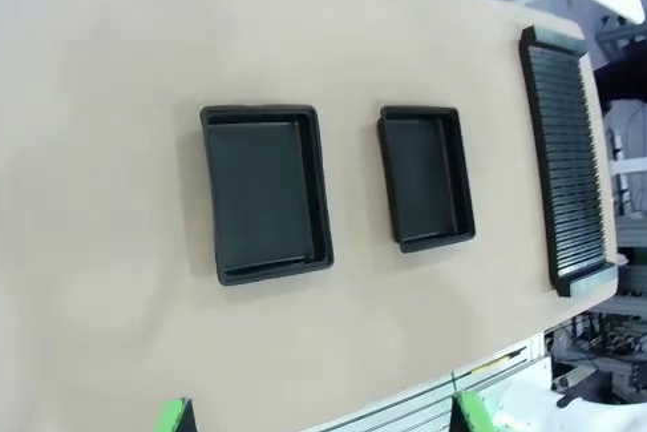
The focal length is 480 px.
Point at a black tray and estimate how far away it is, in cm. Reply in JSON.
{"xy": [265, 165], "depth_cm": 53.9}
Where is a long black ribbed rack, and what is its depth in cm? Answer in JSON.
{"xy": [552, 53], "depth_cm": 76.0}
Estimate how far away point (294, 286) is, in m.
0.56
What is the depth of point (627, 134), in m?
2.51
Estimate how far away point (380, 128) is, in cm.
59.8
